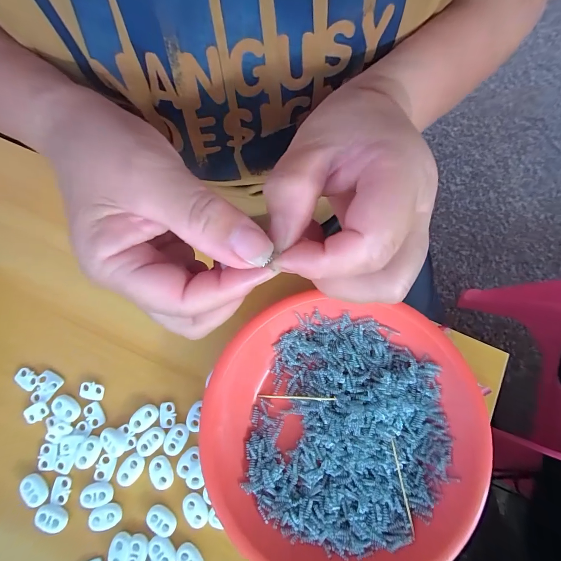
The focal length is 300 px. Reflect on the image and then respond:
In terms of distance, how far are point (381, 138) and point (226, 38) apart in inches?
4.38

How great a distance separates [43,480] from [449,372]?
30.9cm

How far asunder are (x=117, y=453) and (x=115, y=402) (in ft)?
0.119

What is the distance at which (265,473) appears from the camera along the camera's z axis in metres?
0.213

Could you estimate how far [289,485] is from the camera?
21.4 centimetres

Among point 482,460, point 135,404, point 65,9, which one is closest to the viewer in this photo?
point 65,9

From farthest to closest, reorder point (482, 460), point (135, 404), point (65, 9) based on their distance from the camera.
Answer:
point (135, 404)
point (482, 460)
point (65, 9)

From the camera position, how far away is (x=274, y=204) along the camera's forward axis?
12.1cm

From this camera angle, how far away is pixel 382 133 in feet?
0.388

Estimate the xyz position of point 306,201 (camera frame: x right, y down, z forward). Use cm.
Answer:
(1.0, -3.1, 11.6)

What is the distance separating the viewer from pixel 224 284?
0.401 feet

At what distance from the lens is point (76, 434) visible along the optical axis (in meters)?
0.225

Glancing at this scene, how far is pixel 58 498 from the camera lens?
0.218 meters

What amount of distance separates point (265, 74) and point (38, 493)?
1.065ft

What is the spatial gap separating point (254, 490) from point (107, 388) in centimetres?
13.5

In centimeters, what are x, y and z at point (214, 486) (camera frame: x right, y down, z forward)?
(-4.4, 13.9, 20.1)

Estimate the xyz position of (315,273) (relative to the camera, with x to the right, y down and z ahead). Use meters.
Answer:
(0.013, -0.003, 0.114)

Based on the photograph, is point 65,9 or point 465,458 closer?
point 65,9

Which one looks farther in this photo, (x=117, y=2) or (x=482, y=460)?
(x=482, y=460)

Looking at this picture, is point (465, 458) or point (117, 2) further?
point (465, 458)

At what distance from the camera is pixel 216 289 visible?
0.398ft

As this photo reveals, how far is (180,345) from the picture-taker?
245 millimetres

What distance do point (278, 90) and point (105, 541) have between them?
1.081 feet
